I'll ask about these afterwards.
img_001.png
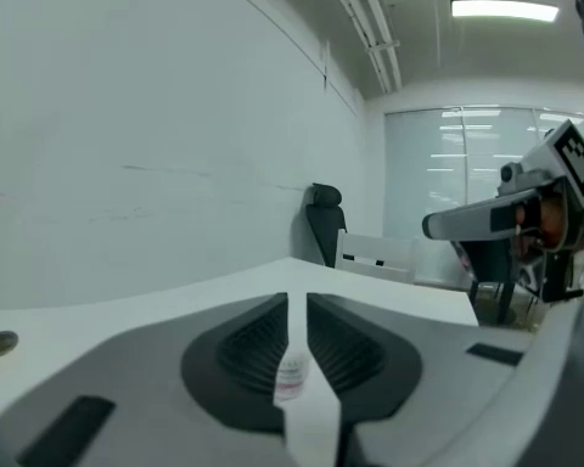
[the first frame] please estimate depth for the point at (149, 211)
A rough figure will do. Somewhere near 0.5 m.
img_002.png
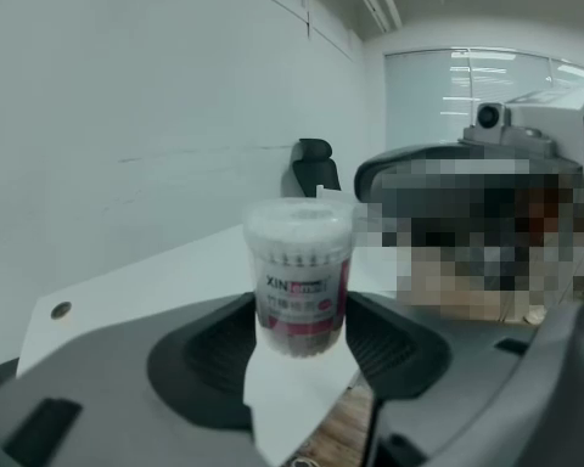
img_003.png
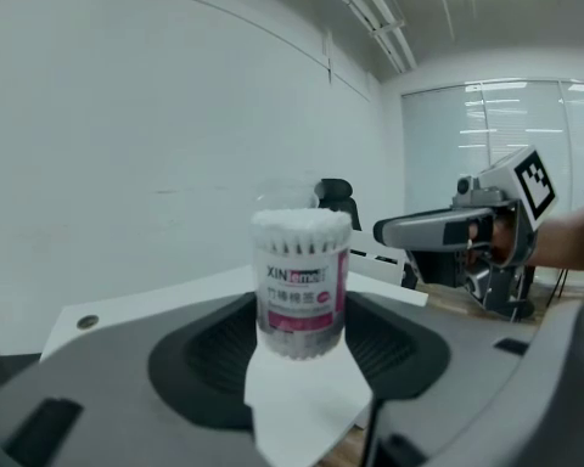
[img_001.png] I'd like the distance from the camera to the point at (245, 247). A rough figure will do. That's 0.9 m.
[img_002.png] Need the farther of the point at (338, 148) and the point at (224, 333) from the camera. Farther: the point at (338, 148)
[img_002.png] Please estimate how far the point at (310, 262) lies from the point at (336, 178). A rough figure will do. Straight line: 1.5 m.
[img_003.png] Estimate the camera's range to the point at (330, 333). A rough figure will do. Approximately 0.1 m.
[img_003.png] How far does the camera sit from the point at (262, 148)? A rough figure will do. I'd estimate 1.0 m.
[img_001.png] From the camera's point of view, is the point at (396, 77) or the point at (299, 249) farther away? The point at (396, 77) is more distant.
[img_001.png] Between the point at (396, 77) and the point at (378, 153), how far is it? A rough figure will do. Around 1.1 m.
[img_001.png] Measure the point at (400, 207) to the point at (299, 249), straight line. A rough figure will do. Just about 1.8 m.
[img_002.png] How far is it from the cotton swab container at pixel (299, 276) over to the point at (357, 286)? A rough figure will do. Best guess: 0.3 m.
